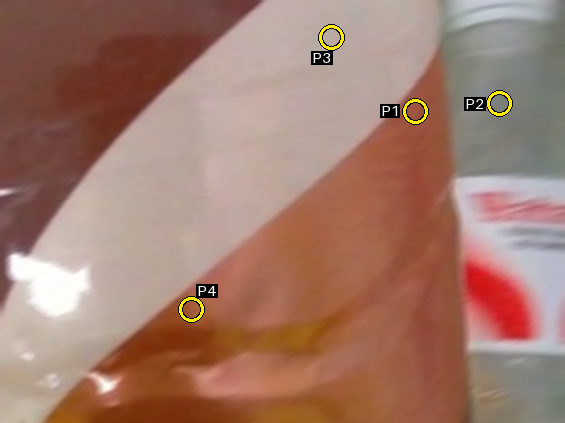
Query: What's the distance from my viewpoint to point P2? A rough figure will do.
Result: roughly 27 cm
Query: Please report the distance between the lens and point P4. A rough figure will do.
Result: roughly 6 cm
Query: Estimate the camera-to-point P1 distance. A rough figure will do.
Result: roughly 7 cm
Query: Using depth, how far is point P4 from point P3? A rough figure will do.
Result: roughly 2 cm
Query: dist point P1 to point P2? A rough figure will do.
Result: roughly 21 cm
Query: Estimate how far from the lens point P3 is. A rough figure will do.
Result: roughly 6 cm
